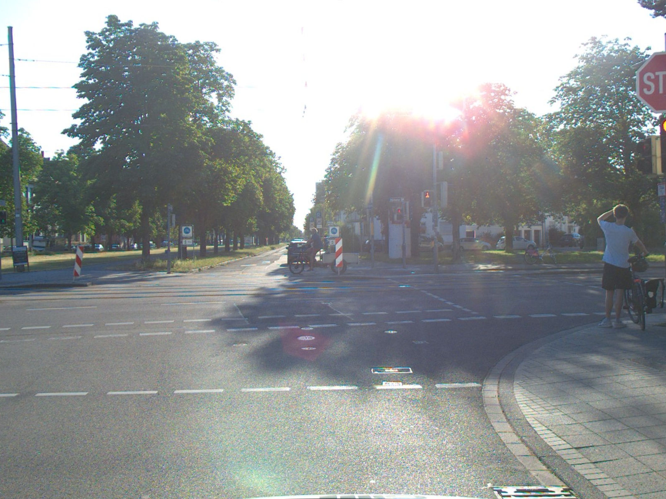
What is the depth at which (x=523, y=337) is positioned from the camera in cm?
1032

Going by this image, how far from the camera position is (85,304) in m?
15.8

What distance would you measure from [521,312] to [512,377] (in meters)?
5.47

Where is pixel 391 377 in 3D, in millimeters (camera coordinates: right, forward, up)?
(668, 7682, -1395)

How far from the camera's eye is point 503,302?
1471cm

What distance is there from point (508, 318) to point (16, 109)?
96.7 ft

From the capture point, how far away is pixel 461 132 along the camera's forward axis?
33.1 m

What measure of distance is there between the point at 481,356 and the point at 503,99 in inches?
1080

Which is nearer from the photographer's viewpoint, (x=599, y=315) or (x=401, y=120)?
(x=599, y=315)

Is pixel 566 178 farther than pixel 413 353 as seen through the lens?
Yes

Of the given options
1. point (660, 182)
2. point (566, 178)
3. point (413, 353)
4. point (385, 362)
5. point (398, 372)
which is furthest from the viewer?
point (566, 178)

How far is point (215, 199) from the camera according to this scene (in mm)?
59806

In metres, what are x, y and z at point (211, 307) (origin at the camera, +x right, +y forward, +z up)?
(-2.63, 14.53, -1.20)

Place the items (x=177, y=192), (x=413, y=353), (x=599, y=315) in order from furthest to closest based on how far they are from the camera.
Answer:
(x=177, y=192)
(x=599, y=315)
(x=413, y=353)

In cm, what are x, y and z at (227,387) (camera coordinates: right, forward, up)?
(-111, 711, -139)

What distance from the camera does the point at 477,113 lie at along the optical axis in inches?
1303

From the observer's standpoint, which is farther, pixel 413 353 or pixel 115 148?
pixel 115 148

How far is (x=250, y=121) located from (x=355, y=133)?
8569 millimetres

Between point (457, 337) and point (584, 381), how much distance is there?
3.51m

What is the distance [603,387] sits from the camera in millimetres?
6689

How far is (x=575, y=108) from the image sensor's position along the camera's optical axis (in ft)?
120

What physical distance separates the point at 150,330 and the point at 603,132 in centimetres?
3156

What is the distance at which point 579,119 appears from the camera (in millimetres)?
37321
